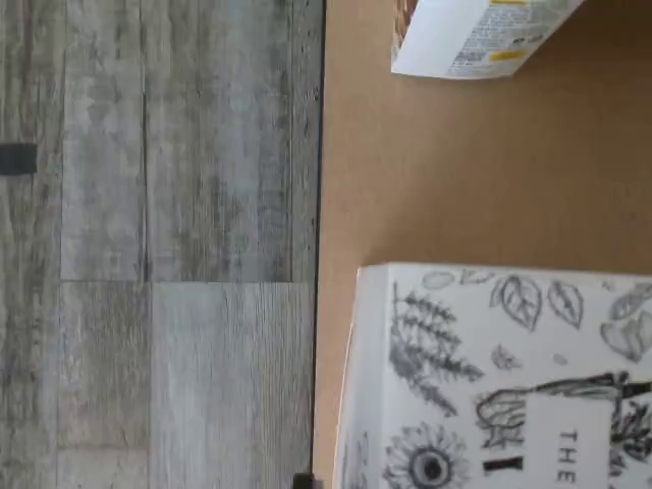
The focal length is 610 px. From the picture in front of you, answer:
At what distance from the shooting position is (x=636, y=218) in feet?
0.961

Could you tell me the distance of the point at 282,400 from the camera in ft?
1.190

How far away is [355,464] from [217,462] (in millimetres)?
242

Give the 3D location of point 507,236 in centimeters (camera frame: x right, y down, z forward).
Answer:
(8.2, -0.9, 29.2)

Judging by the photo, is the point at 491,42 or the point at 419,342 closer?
the point at 419,342

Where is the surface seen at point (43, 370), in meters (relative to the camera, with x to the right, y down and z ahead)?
(-0.170, 0.067, 0.360)

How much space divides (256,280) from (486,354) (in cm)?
26.7

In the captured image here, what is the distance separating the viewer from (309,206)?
0.366m

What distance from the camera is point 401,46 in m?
0.258

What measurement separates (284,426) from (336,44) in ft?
0.704

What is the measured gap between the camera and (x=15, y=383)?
360mm

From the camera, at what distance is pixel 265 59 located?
368 millimetres

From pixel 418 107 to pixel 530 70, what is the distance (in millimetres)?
56

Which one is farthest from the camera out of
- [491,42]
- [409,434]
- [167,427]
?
[167,427]

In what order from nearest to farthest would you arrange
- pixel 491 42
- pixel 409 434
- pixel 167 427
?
pixel 409 434
pixel 491 42
pixel 167 427

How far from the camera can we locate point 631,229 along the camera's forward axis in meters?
0.293

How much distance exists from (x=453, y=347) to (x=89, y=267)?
303 mm

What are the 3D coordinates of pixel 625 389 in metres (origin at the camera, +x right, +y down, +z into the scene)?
(0.050, 0.023, 0.106)

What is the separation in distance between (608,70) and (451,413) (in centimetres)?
24.5

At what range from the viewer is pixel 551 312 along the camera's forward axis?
0.354 feet

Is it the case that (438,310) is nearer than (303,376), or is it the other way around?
(438,310)

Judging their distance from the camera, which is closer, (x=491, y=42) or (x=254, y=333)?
(x=491, y=42)

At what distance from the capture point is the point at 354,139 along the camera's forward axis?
0.293 m
